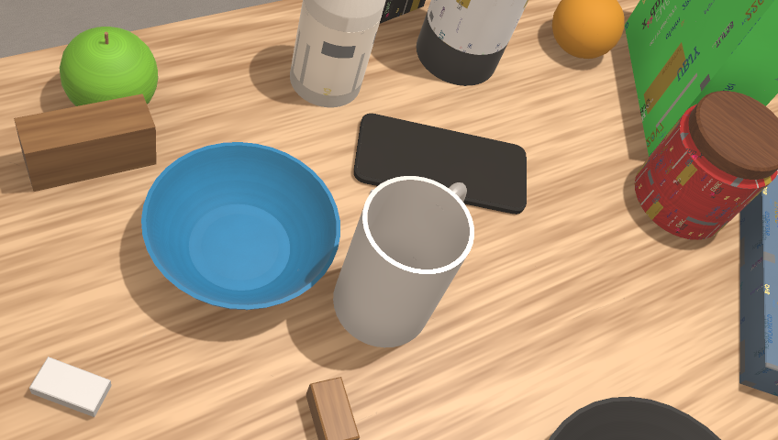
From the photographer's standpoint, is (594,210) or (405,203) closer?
(405,203)

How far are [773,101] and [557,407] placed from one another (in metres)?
0.429

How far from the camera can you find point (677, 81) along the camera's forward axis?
0.703 metres

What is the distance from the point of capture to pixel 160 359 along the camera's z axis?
53.8 cm

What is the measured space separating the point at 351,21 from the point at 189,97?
0.150 m

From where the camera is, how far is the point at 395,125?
0.679 m

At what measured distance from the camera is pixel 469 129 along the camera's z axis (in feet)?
2.315

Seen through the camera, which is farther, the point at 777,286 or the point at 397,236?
the point at 777,286

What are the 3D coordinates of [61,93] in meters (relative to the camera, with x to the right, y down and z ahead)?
(-0.251, -0.097, 0.633)

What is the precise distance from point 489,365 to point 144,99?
0.312 metres

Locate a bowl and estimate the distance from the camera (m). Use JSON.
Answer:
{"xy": [240, 225], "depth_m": 0.601}

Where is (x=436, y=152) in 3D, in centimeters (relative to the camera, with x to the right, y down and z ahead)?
(3.9, -5.5, 67.3)

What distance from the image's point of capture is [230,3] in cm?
165.0

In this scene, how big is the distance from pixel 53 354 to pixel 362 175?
10.11 inches

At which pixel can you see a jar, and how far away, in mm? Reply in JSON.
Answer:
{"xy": [709, 165], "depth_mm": 624}

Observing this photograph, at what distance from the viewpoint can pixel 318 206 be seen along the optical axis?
597mm

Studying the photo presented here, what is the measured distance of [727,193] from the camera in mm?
631

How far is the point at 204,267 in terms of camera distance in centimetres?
57.6
